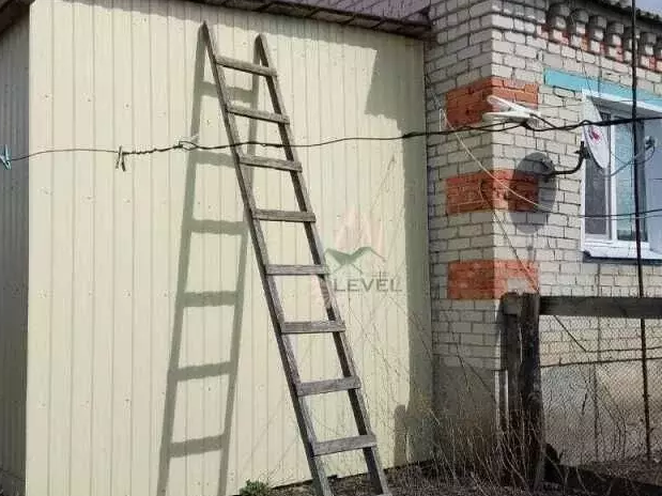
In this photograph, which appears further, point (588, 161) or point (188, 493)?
point (588, 161)

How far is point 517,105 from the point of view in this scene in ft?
19.4

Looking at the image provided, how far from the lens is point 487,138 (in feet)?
19.2

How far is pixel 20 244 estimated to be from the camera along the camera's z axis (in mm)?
4900

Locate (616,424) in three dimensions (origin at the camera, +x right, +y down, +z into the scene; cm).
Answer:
(212, 131, 612)

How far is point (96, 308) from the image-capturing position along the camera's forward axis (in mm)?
4884

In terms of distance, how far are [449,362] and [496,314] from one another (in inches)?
23.0

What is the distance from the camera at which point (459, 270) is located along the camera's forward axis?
6.01m

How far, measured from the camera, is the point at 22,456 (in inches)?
187

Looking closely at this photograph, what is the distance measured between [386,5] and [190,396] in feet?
12.2

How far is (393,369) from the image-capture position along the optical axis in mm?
6037

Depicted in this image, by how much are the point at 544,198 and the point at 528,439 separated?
1.75 metres

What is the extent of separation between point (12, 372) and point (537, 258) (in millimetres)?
3592

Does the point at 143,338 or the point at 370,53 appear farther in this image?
the point at 370,53

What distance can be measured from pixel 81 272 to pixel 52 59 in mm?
1230

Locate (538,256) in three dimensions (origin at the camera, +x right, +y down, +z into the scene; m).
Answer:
(1.50, 0.06, 6.01)

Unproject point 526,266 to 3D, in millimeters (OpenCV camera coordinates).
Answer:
(1401, 134, 5935)

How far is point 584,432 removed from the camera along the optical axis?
235 inches

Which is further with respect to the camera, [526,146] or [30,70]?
[526,146]

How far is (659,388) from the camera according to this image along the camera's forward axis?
263 inches

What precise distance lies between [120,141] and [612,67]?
3.99 m
